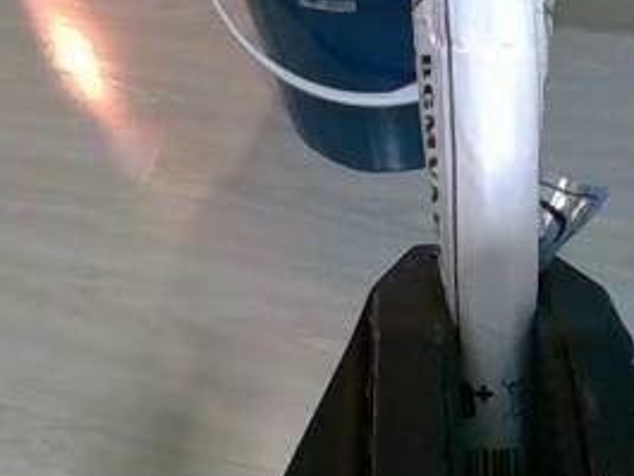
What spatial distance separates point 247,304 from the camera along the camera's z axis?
0.888 m

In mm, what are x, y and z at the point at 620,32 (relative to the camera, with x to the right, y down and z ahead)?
(315, -212, 971)

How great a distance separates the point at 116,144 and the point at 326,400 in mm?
949

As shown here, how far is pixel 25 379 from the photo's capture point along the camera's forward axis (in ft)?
2.912

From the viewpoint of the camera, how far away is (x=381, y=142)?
34.81 inches

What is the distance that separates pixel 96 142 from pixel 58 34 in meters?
0.169

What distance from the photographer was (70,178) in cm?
98.7

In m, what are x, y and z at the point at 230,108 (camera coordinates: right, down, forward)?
(-0.087, -0.134, 1.002)

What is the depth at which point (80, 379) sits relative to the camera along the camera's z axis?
87.9 centimetres

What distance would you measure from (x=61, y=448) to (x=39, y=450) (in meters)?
0.018

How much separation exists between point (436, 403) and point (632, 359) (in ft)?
0.055

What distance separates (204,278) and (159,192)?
0.366ft

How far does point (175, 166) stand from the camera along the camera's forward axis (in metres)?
0.975

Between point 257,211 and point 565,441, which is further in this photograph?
point 257,211

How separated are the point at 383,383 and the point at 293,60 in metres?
0.737

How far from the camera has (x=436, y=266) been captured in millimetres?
90

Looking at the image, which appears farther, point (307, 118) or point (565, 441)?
point (307, 118)

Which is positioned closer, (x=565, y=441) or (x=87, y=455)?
(x=565, y=441)

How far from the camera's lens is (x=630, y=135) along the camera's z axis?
0.906 metres

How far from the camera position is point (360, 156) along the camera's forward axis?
914 mm

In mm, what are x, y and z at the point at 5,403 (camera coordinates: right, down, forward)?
(-268, 142, 879)
